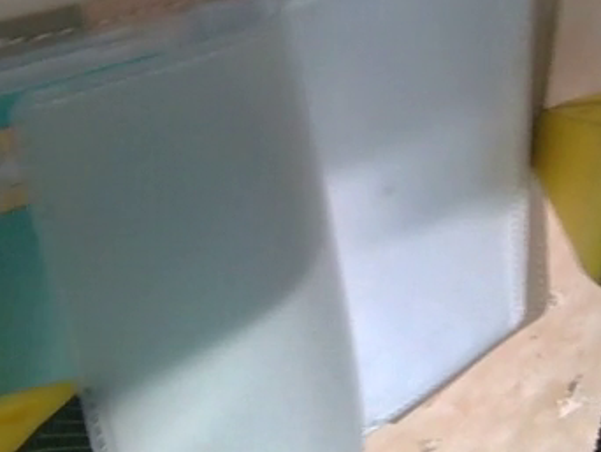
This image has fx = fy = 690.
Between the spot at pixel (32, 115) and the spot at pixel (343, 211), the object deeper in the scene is the spot at pixel (343, 211).
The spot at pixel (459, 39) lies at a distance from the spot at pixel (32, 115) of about 7.9 cm.
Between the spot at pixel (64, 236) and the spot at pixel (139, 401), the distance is 3.0 cm.
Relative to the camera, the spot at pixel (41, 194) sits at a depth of 9.7 cm.
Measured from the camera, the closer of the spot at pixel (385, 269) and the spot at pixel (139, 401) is the spot at pixel (139, 401).
